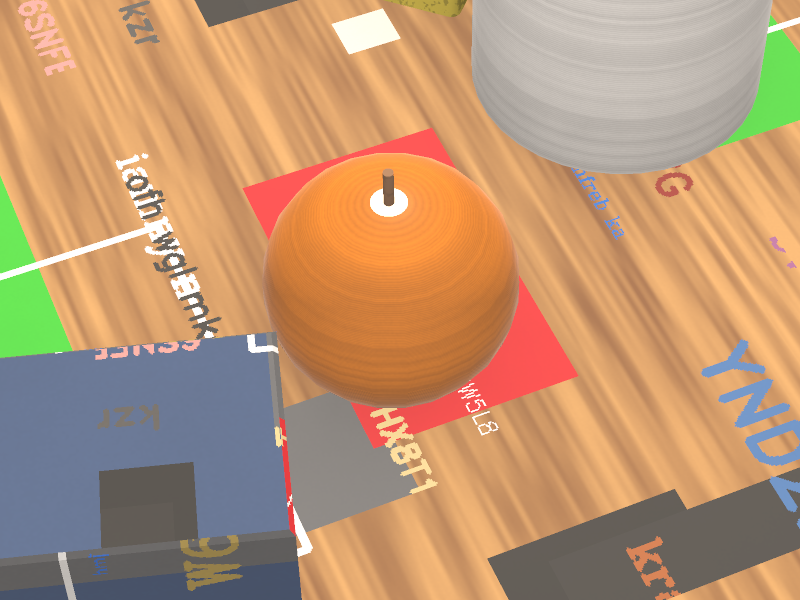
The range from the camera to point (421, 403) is 52.3 cm.
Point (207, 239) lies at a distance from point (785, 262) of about 14.9 cm.
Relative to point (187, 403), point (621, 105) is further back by 23.4 cm.
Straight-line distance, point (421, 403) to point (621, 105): 9.9 cm.
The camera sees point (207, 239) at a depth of 57.1 cm.
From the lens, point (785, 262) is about 56.4 cm away.
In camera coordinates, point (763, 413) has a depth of 53.4 cm.
